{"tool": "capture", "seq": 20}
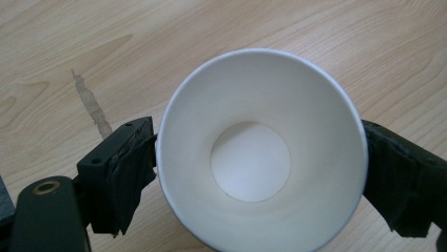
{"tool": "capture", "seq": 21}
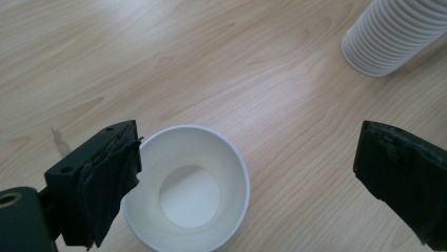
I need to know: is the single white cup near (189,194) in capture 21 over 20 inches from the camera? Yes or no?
No.
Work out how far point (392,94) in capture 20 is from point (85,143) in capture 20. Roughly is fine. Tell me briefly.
About 9 inches.
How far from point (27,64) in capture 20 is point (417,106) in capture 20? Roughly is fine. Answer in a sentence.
I'd say 12 inches.
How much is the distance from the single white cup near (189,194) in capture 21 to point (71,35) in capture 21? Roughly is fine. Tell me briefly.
~9 inches
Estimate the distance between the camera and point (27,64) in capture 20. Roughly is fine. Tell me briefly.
7 inches from the camera.
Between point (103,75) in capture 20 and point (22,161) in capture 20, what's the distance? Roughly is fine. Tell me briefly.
~3 inches
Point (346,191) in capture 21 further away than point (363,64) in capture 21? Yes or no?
No.
